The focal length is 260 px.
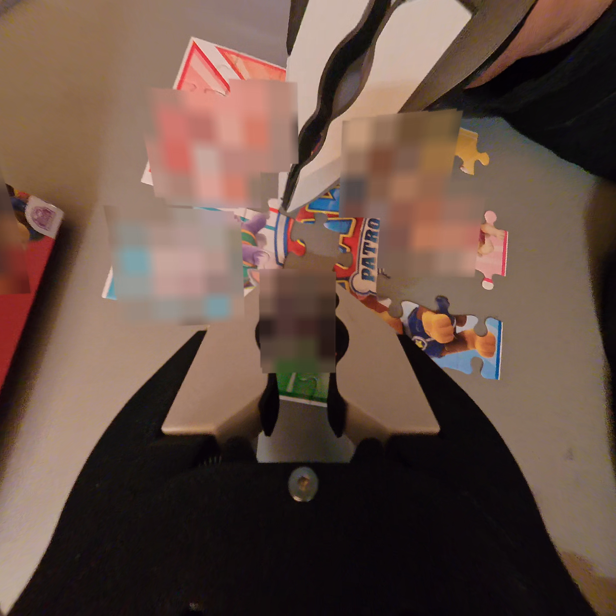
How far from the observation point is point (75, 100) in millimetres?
165

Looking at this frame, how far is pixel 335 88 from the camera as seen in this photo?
128 millimetres

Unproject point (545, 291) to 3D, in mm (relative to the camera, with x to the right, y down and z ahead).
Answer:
(186, -13, 202)

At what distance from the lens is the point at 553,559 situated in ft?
0.146

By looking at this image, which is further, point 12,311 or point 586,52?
point 586,52

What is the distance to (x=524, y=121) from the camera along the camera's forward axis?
210mm

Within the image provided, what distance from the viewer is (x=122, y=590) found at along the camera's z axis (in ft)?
0.125

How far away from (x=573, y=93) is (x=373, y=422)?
0.261 m

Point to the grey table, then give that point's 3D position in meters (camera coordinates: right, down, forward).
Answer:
(550,416), at (0.174, 0.078, 0.186)

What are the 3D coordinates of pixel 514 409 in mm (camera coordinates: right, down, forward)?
(146, 71, 183)

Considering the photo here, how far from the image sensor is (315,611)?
0.120 feet

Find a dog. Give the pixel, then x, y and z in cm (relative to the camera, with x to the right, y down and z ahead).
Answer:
[460,336], at (10.9, 2.0, 18.4)

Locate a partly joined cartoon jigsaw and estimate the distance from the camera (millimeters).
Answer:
(360, 240), 183 millimeters

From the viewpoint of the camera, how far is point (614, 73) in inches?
6.16

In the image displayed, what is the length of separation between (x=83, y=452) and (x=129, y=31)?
0.886 ft

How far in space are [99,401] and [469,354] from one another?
0.768 ft

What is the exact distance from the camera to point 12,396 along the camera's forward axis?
136 millimetres

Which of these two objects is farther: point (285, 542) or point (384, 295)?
point (384, 295)

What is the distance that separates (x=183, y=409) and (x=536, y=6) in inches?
7.92

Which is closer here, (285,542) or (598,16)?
(285,542)
